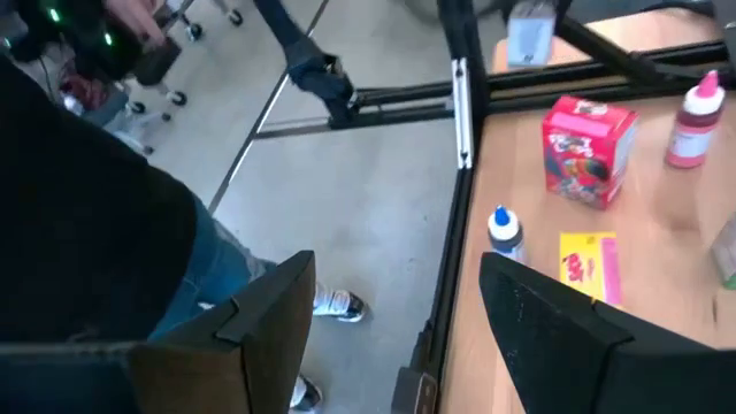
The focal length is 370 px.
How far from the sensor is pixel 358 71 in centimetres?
239.0

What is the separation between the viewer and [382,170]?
1.82 m

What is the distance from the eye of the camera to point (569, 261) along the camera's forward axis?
0.959 feet

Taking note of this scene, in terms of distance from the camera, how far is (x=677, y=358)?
4.7cm

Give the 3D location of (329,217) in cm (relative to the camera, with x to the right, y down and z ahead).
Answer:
(-17.5, 6.3, 178.6)

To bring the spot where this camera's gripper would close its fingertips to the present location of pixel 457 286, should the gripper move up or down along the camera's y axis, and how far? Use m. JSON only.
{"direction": "down", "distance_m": 0.082}

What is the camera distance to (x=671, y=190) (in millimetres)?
414

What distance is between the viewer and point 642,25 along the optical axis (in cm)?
56.5

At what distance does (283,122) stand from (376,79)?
66.0 cm

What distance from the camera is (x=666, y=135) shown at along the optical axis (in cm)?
45.3

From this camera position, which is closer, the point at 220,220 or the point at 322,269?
the point at 322,269

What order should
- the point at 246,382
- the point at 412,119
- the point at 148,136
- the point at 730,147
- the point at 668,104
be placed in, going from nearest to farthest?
the point at 246,382 < the point at 730,147 < the point at 668,104 < the point at 412,119 < the point at 148,136

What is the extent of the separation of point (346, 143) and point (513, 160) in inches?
62.32

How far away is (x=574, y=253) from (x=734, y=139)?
300 mm

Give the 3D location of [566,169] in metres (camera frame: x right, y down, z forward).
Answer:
(0.225, -0.039, 0.418)

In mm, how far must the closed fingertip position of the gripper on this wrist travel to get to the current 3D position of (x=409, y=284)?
1348

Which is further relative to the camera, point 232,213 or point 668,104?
point 232,213

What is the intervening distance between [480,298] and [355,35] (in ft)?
8.61

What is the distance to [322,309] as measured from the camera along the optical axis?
1430 mm

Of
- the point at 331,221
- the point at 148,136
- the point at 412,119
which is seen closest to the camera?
the point at 412,119

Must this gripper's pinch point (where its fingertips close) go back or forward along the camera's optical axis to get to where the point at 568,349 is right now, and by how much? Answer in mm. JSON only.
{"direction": "back", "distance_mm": 42}

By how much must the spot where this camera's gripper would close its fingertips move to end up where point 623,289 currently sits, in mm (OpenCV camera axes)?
(252, 68, 268)

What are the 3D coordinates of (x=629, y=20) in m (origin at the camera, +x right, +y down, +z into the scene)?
(0.413, -0.289, 0.580)

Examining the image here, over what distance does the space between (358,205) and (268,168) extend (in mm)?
737

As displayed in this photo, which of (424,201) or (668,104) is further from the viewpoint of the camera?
(424,201)

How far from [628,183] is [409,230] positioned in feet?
3.72

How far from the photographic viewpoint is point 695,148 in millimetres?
395
